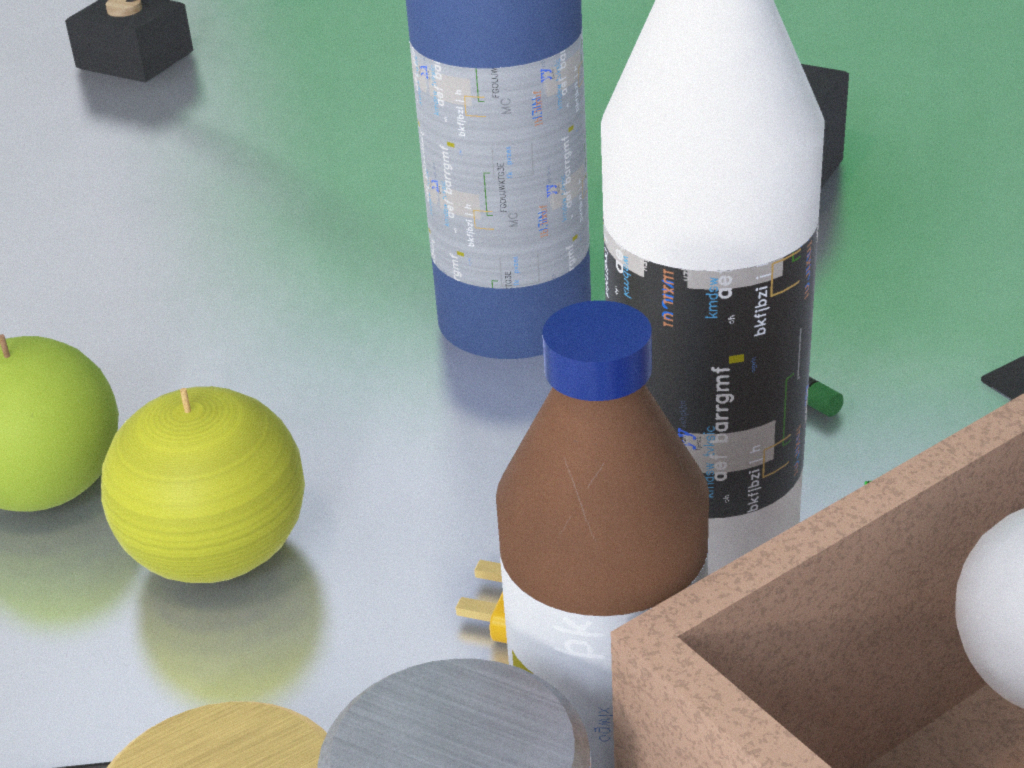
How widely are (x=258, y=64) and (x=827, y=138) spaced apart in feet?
1.274

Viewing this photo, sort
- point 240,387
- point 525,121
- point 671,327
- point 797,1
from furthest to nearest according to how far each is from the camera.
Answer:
point 797,1, point 240,387, point 525,121, point 671,327

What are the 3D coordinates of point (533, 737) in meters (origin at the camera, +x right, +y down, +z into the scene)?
(0.006, 0.095, 0.441)

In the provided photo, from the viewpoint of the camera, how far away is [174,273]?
2.804 ft

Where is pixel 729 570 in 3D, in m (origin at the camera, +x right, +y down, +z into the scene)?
(0.063, 0.054, 0.475)

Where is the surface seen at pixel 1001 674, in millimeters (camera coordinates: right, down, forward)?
(141, 83, 469)

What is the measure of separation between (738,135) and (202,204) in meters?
0.458

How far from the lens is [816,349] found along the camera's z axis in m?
0.767

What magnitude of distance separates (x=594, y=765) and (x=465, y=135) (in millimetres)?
306

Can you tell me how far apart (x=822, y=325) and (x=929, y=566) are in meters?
0.274

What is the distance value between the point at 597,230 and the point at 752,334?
308 millimetres

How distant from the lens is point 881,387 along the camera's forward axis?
29.16 inches

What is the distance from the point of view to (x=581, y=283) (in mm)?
773

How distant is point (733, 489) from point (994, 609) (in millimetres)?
154

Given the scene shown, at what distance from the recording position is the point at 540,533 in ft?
1.519

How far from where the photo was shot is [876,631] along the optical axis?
1.713ft

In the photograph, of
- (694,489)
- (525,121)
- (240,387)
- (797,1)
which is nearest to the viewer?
(694,489)

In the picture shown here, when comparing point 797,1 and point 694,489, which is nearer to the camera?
point 694,489

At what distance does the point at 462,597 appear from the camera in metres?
0.633

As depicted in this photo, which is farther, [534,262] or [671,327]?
[534,262]

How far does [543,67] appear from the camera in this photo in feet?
2.273

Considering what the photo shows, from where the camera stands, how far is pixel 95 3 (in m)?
1.061

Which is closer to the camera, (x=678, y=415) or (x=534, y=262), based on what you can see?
(x=678, y=415)
